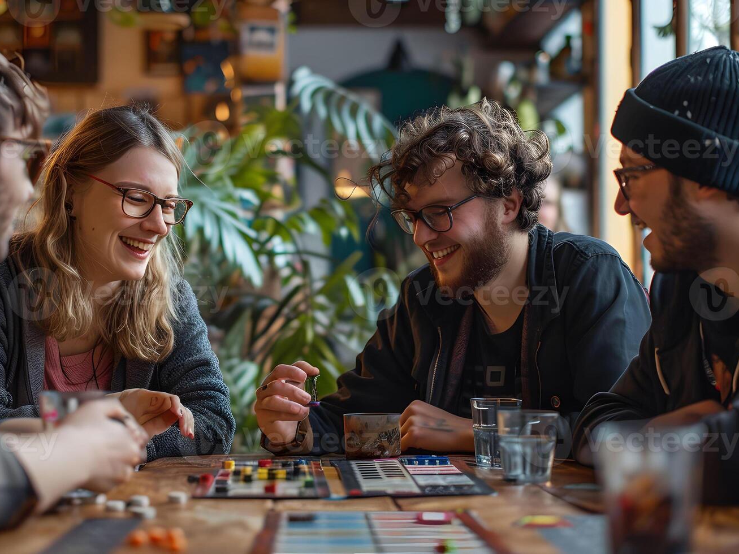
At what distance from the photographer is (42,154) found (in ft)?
4.04

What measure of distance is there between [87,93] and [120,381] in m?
4.03

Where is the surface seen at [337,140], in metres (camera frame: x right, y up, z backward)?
(-0.16, 0.66, -4.09)

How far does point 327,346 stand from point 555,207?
202 centimetres

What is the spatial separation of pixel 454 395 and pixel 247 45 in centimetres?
274

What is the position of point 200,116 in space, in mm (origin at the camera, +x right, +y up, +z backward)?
(-1121, 1062, -5600)

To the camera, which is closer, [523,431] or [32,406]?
[523,431]

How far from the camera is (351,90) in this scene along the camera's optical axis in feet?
22.0

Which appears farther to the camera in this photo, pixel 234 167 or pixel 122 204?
pixel 234 167

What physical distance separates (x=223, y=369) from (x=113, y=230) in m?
1.31

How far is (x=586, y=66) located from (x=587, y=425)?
354 cm

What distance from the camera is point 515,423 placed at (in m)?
1.35

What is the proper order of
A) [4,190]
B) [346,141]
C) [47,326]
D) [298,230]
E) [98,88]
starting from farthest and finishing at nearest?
[98,88]
[346,141]
[298,230]
[47,326]
[4,190]

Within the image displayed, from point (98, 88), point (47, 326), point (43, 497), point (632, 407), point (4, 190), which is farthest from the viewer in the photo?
point (98, 88)

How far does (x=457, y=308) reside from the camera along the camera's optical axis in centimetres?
211

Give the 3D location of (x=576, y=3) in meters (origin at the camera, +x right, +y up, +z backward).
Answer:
(1.20, 1.58, -4.99)

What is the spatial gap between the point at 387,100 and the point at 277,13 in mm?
2555

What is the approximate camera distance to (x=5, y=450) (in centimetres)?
94

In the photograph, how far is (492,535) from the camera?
3.21 ft

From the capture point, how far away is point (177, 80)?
5.63 meters

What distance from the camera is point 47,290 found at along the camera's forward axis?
2.04 metres

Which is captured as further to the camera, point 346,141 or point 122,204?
point 346,141

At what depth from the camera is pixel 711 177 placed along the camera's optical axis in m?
1.36
